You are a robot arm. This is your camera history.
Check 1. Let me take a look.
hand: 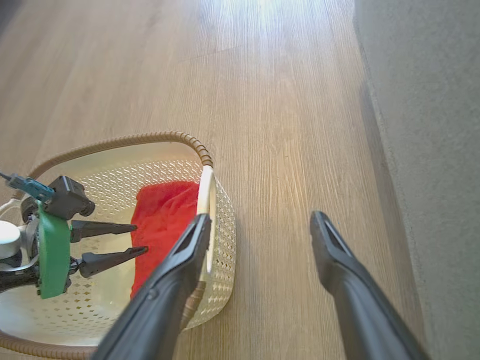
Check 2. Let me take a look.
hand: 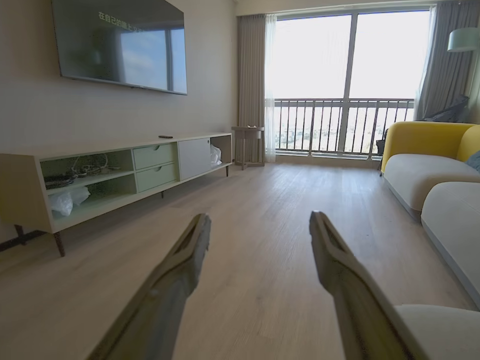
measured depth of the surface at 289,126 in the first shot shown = 0.44 meters
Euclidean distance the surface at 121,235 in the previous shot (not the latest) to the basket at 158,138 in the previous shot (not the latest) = 0.21 meters
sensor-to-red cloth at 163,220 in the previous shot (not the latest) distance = 0.37 meters
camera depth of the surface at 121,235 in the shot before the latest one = 0.42 meters
